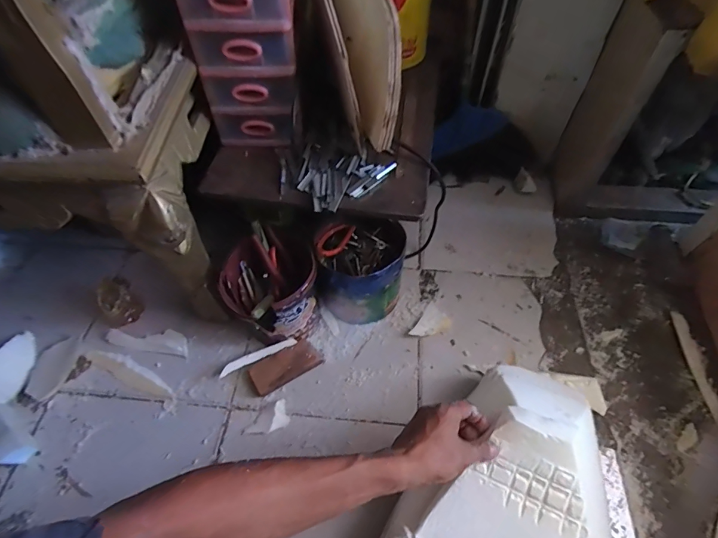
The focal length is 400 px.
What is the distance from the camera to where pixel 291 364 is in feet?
2.121

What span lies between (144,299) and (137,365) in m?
0.154

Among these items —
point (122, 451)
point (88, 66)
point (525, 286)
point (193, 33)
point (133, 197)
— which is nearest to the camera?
point (88, 66)

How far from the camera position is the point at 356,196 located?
56.8 centimetres

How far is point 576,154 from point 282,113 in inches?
24.19

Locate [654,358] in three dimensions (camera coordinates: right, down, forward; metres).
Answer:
(0.506, 0.154, 0.681)

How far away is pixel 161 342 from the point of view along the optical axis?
67.3cm

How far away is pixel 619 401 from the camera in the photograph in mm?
647

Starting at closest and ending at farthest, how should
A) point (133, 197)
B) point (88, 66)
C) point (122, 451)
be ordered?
point (88, 66) < point (133, 197) < point (122, 451)

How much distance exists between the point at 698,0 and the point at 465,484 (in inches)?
28.06

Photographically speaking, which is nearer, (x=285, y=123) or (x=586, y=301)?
(x=285, y=123)

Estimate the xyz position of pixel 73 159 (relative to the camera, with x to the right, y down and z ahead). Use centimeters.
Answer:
(-29.3, -11.2, 40.7)

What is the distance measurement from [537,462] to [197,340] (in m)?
0.553

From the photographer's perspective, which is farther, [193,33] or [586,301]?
[586,301]

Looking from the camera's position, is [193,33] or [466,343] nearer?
[193,33]

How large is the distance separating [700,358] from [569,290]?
0.741 feet

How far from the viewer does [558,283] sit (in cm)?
75.9

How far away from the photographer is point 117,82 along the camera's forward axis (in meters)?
0.478

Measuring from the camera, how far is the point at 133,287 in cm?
77.5

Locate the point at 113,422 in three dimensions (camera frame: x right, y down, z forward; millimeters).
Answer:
(-377, 237, 612)

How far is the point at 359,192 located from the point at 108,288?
457 millimetres

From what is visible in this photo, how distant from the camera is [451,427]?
0.434 metres

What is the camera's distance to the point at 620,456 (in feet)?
1.935
